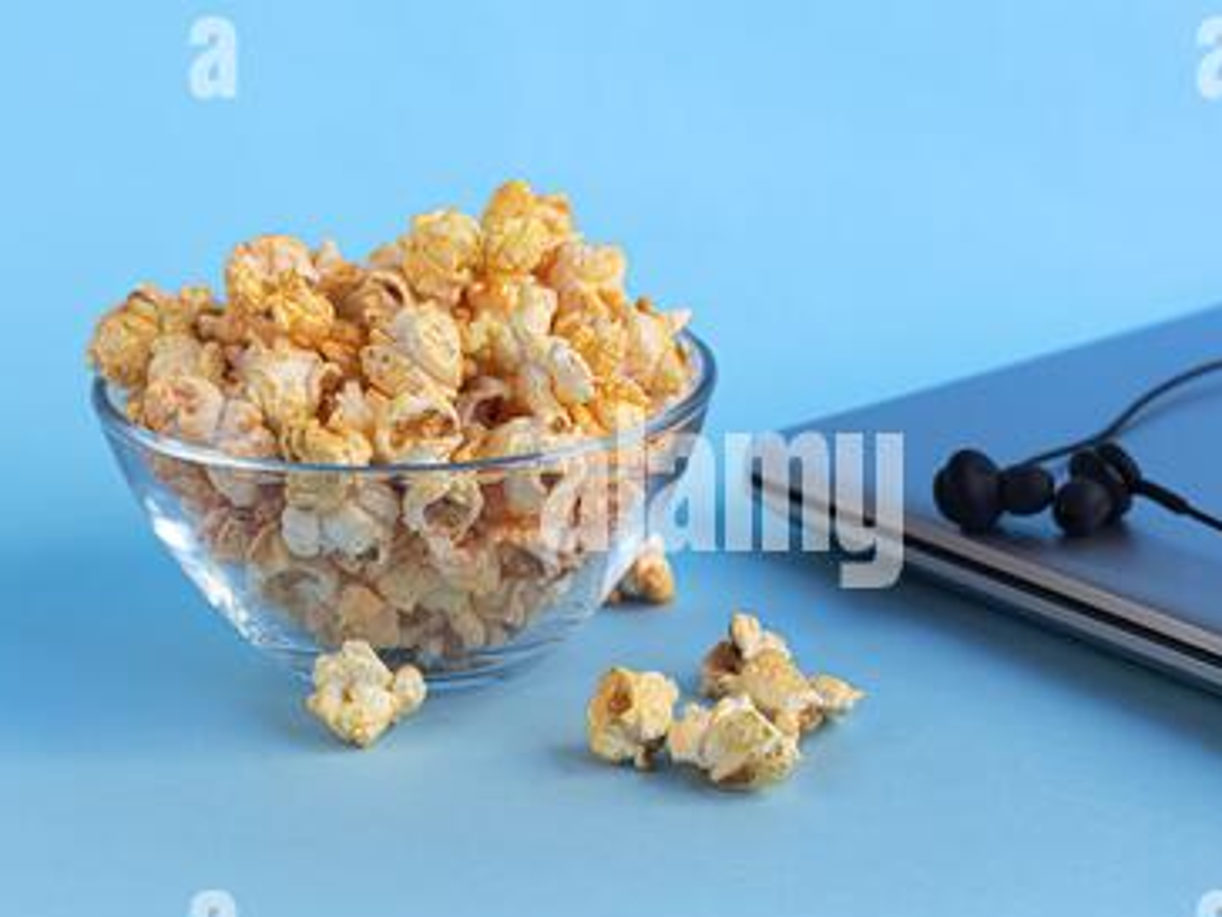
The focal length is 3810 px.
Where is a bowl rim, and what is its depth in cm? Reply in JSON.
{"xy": [273, 465], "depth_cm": 84.9}
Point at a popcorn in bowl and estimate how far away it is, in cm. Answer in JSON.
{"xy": [404, 431], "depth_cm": 85.3}
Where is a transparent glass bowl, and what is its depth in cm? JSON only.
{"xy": [411, 535], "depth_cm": 86.3}
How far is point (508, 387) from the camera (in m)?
0.87
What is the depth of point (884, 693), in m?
0.92
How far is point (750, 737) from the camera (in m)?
0.86
